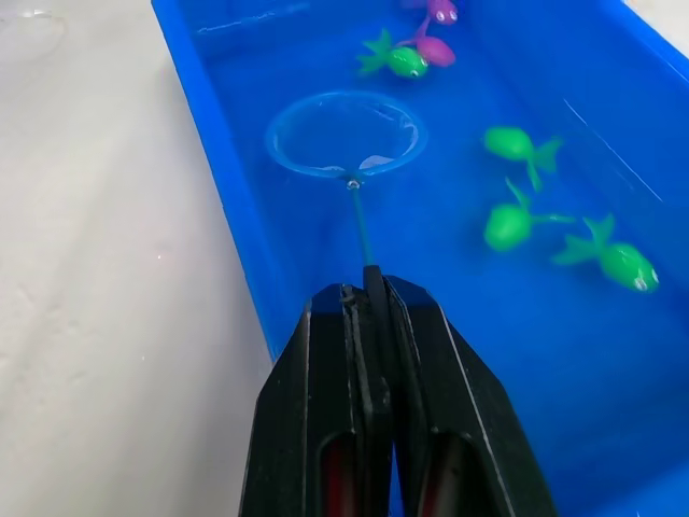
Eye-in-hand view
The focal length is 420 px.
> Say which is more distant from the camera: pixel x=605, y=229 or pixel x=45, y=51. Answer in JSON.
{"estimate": "pixel x=45, y=51"}
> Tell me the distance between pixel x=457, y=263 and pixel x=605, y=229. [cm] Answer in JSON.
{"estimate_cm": 6.7}
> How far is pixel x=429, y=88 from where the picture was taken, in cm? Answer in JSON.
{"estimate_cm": 22.2}
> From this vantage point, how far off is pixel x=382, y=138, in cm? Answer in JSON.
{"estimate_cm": 19.4}
